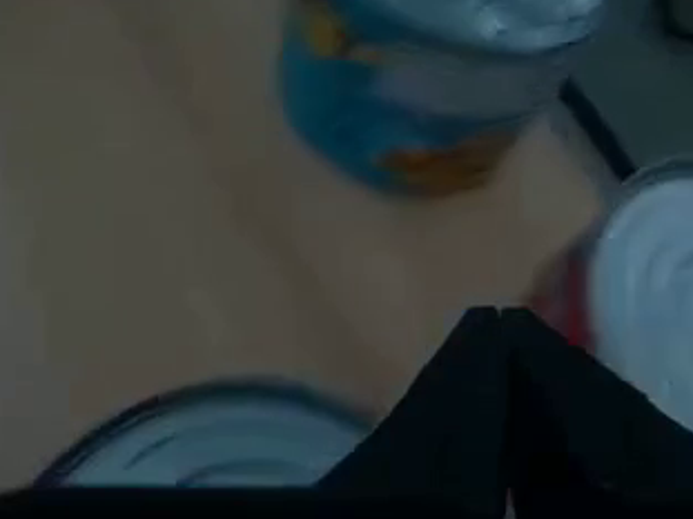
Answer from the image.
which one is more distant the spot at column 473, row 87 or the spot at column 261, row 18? spot at column 261, row 18
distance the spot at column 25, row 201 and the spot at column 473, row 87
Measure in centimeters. 26.2
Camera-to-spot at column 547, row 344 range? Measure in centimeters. 9.0
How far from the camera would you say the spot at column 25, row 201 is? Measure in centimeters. 36.0
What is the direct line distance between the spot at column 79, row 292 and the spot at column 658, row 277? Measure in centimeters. 27.3
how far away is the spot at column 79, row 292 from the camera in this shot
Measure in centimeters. 34.3
